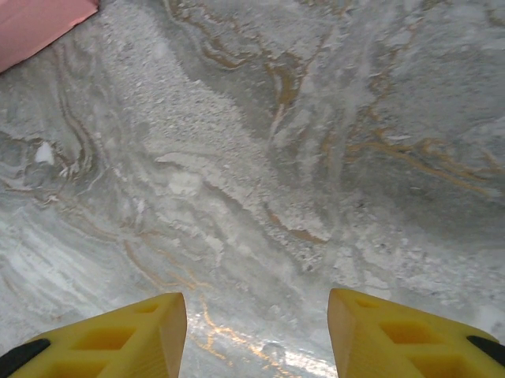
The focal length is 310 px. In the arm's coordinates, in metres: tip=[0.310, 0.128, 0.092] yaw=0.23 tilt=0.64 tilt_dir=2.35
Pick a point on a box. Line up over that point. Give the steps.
Box: pixel (35, 24)
Going straight down, the gripper lands at: (308, 267)
Gap right in the image: about -0.191 m
Gap up in the image: about 0.173 m
Image right, in the arm's axes = (cos(yaw), sin(yaw)) = (cos(0.23), sin(0.23)) = (0.974, 0.228)
Image up, in the arm's axes = (-sin(yaw), cos(yaw)) = (-0.228, 0.974)
Move = gap right * image right + gap up * image up = -0.191 * (0.974, 0.228) + 0.173 * (-0.228, 0.974) = (-0.225, 0.125) m
Goal = tip + move = (0.310, 0.128) + (-0.225, 0.125) = (0.085, 0.253) m
Distance to move = sqrt((-0.225)^2 + 0.125^2) = 0.257 m
Already lined up (within 0.02 m)? 0.257 >= 0.02, so no
